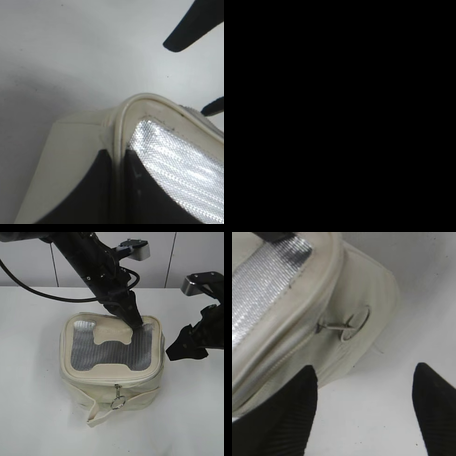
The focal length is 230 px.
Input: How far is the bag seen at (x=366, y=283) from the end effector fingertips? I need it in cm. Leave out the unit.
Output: 6.8
